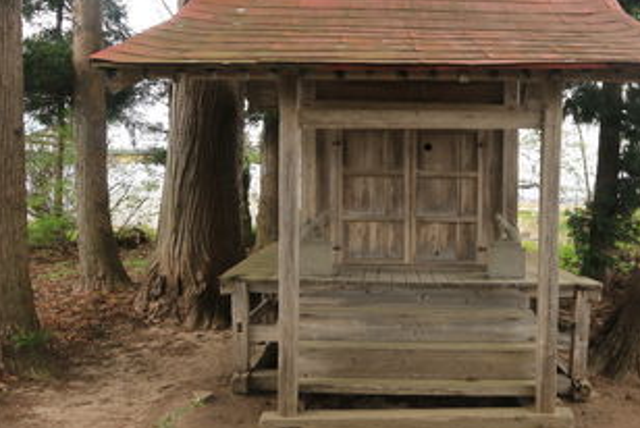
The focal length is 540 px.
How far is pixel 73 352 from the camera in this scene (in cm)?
630

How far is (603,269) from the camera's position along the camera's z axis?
727cm

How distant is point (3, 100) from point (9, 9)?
2.74ft

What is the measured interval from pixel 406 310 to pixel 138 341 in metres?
3.43

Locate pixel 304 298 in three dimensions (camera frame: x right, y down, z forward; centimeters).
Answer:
(-10, 84, 556)

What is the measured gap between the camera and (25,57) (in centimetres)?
873

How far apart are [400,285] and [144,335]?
3.46 meters

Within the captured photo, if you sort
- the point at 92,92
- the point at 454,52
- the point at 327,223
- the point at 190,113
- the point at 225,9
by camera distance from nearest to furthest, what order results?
the point at 454,52
the point at 225,9
the point at 327,223
the point at 190,113
the point at 92,92

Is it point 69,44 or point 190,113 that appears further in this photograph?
point 69,44

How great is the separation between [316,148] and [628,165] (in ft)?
14.4

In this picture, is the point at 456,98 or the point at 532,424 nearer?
the point at 532,424

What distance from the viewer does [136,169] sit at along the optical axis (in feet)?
46.2

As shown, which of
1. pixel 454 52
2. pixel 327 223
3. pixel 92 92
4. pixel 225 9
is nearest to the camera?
pixel 454 52

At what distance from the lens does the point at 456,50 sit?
12.6 feet

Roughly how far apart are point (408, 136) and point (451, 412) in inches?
114

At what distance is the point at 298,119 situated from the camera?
420 cm

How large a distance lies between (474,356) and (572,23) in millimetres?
3070

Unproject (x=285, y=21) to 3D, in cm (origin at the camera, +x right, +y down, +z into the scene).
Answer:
(-25, -166, 477)

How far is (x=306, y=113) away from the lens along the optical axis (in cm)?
422

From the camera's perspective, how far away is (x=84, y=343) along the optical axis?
6.57 m

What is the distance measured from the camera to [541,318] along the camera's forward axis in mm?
4054

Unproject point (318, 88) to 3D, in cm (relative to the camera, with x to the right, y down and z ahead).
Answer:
(4, -137, 597)

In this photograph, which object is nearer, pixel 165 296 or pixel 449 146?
pixel 449 146
